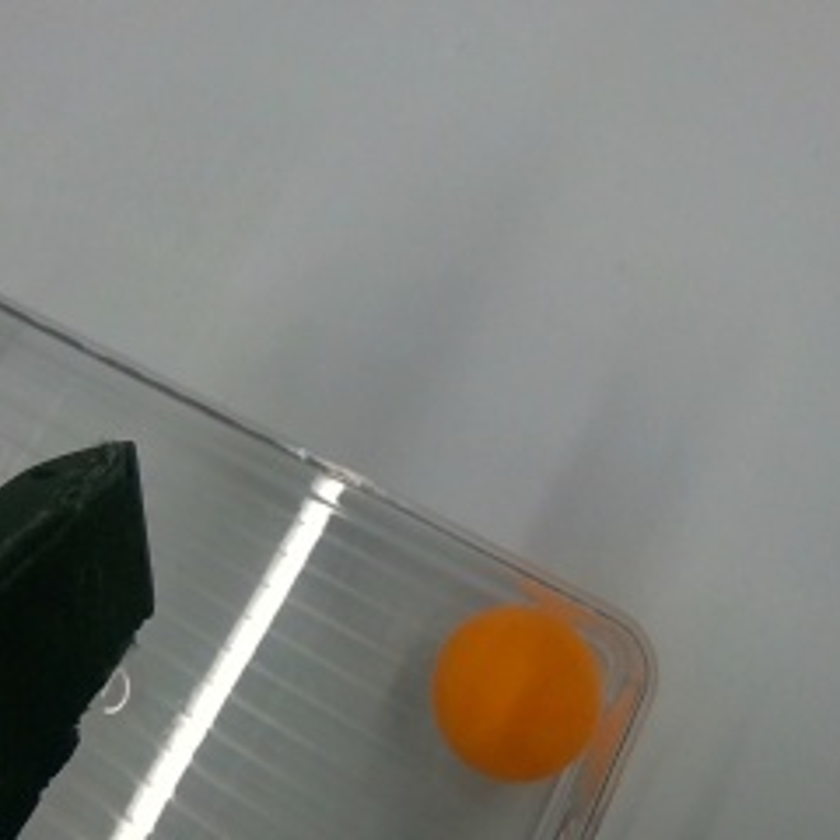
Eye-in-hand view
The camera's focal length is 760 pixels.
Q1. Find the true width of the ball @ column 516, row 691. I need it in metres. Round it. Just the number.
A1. 0.04

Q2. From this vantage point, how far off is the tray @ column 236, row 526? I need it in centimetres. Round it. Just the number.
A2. 24

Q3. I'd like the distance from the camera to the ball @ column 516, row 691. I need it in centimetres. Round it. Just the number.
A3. 17

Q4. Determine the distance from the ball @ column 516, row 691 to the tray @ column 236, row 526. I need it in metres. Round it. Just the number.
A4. 0.11

